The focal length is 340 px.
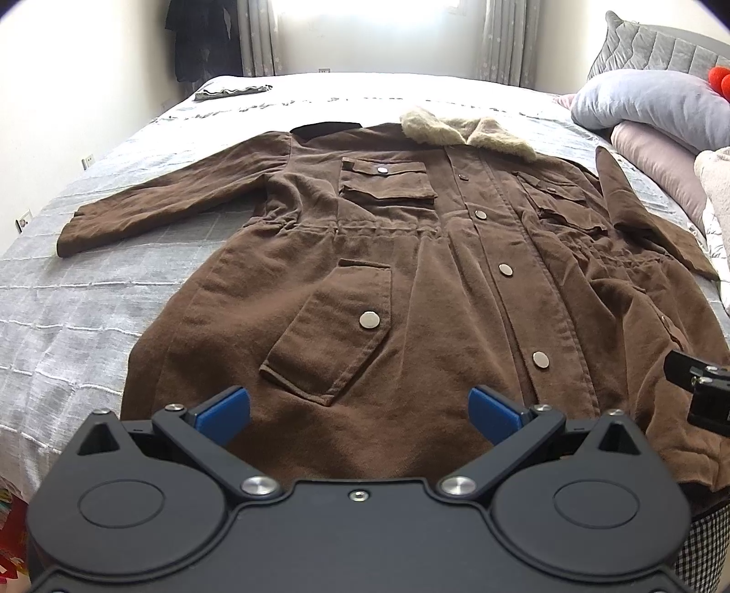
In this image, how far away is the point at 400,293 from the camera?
27.3cm

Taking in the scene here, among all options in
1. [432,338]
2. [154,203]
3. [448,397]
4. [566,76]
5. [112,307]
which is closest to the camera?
[448,397]

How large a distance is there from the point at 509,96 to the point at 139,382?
1.456 meters

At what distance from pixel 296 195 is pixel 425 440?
1.017 ft

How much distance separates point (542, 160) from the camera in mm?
512

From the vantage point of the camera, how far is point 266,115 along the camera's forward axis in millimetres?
775

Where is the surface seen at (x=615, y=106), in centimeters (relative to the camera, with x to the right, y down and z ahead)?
(76.2, -60.2, 65.5)

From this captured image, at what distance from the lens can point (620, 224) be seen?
0.367 m

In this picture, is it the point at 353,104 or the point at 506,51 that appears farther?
the point at 506,51

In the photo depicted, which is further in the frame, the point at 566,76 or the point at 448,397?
the point at 566,76

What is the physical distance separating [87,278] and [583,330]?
553 millimetres

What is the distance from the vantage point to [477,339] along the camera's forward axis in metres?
0.233

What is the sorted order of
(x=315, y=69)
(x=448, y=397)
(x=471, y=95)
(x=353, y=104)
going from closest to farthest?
(x=448, y=397) < (x=353, y=104) < (x=471, y=95) < (x=315, y=69)

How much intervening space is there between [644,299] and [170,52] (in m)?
2.701

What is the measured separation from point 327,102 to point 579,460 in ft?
3.359

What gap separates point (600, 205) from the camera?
16.91 inches

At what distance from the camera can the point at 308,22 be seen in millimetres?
1765

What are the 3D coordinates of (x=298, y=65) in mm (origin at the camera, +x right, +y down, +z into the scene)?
(-458, -1803, 2016)

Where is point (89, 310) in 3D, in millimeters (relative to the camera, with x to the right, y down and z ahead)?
(-306, 2, 293)

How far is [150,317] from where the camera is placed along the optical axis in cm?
28.8

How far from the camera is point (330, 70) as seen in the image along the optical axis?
81.16 inches

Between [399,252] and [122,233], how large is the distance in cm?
37.3

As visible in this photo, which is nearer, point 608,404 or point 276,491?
point 276,491
